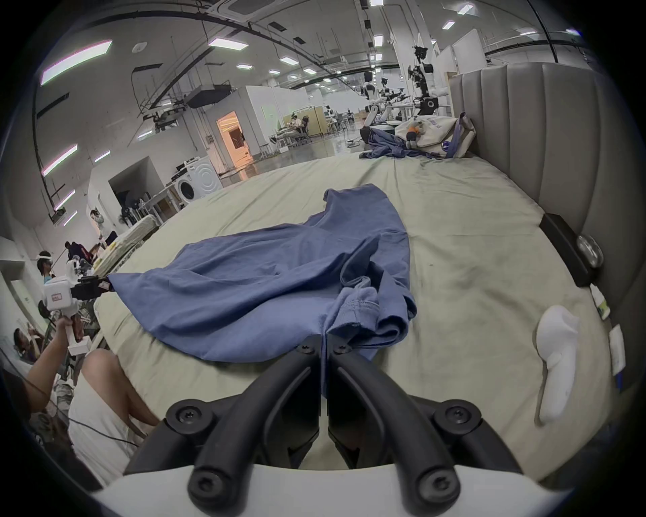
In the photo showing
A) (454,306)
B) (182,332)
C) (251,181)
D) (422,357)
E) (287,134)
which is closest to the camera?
(422,357)

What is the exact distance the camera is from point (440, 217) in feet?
0.995

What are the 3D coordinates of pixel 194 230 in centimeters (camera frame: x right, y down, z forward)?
(-51.4, -11.3, 65.0)

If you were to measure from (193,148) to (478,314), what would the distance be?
29.208 feet

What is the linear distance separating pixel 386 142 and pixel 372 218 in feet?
2.009

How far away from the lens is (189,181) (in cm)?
243.7

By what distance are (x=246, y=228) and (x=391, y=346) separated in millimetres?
453

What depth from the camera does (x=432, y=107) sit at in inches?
61.36

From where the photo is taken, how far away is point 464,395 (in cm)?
11.3

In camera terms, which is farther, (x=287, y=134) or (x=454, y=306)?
(x=287, y=134)

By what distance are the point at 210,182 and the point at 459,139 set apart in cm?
343.7

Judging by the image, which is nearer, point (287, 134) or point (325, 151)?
point (325, 151)

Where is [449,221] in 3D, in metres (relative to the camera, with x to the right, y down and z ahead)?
(0.224, -0.066, 0.289)

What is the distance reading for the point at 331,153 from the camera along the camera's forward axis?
3.679 meters

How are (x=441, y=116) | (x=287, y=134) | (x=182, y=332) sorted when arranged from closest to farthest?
1. (x=182, y=332)
2. (x=441, y=116)
3. (x=287, y=134)

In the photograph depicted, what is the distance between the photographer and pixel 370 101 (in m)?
2.810

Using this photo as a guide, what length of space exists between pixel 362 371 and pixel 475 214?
367 mm

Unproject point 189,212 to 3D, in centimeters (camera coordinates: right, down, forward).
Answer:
(-85.0, -29.9, 101.2)

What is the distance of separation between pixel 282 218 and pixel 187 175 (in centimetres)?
304.6

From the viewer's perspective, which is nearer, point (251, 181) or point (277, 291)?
point (277, 291)

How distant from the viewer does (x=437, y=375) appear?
0.138 m

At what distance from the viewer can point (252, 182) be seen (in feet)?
3.177

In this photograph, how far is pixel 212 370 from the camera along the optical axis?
199 mm
